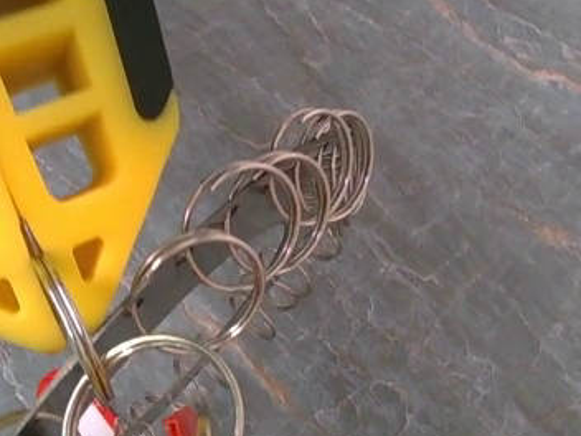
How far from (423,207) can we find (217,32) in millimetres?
154

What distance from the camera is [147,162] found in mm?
89

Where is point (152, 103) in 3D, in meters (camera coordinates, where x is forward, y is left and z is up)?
(0.087, 0.019, 0.015)

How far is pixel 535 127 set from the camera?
380 millimetres

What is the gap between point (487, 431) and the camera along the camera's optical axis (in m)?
0.281

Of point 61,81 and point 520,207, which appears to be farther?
point 520,207

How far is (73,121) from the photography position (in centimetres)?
8.3

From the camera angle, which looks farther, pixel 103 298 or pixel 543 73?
pixel 543 73

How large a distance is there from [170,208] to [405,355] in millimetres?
129

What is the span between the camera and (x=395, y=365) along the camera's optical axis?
0.289 meters

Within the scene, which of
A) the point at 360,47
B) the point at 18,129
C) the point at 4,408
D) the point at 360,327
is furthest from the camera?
the point at 360,47

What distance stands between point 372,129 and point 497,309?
0.378ft

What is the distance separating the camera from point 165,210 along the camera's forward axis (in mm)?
310

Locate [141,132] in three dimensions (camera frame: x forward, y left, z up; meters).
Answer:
(0.088, 0.020, 0.012)

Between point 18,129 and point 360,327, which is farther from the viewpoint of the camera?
point 360,327

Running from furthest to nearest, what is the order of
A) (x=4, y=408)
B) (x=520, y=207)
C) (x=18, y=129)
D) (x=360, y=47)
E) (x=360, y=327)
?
(x=360, y=47) > (x=520, y=207) > (x=360, y=327) > (x=4, y=408) > (x=18, y=129)

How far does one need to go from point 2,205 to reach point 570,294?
11.94 inches

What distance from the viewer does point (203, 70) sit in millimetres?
360

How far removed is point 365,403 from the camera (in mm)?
277

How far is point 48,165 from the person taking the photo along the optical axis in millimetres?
309

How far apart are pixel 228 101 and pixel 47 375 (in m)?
0.173

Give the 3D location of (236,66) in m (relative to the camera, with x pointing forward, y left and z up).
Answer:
(0.365, 0.031, 0.083)

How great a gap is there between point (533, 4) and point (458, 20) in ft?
0.192
